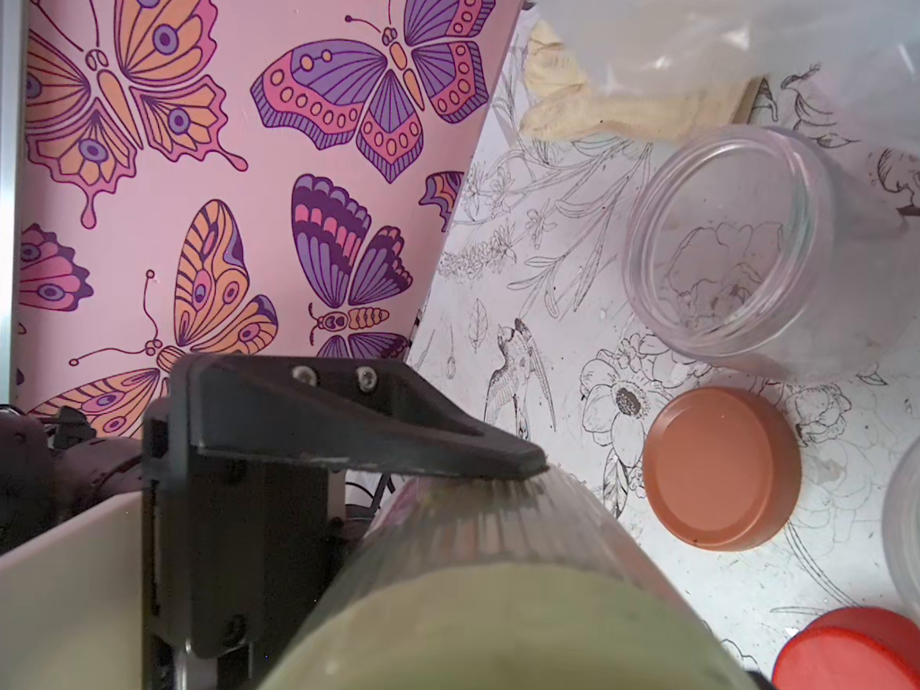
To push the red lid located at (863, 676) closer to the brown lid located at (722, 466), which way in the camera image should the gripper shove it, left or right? left
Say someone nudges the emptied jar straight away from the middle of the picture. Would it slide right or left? right
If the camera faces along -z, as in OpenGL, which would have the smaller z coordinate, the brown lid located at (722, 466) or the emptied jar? the brown lid
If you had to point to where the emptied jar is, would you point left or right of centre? right
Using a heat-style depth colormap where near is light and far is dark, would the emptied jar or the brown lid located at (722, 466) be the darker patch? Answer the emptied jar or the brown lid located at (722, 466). the brown lid
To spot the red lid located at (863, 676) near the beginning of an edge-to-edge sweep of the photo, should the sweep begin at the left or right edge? right
